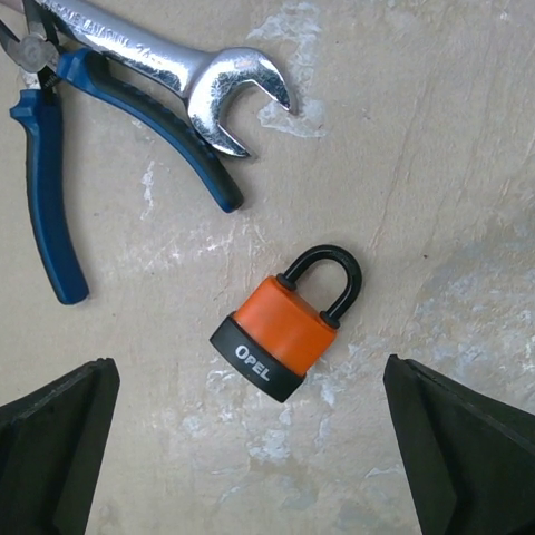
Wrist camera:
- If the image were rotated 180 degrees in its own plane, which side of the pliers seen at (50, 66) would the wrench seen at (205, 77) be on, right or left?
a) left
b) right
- a
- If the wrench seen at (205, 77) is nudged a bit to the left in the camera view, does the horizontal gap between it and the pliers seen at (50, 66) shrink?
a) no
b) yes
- b
